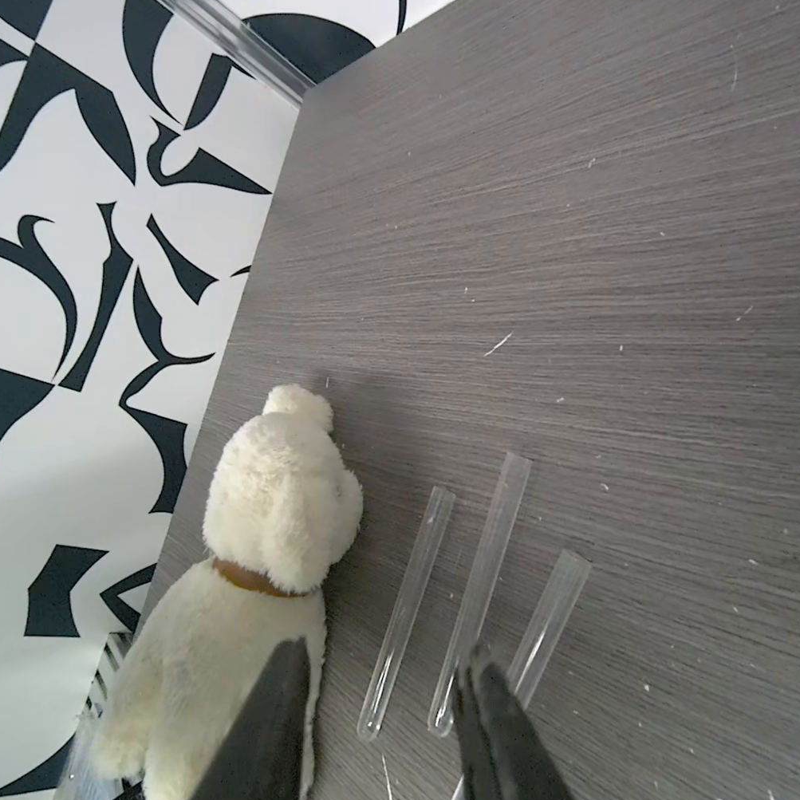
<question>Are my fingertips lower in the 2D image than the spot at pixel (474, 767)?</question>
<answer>No.</answer>
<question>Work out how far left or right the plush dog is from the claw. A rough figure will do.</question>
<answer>7 cm to the left.</answer>
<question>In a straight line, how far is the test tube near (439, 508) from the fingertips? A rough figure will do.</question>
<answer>Approximately 27 cm.</answer>
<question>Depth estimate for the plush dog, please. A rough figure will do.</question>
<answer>Approximately 33 cm.</answer>
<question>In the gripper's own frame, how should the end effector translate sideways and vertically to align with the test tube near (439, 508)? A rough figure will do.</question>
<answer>2 cm to the right, 15 cm down.</answer>
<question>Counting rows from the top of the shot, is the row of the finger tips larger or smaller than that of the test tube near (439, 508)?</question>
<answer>Larger.</answer>
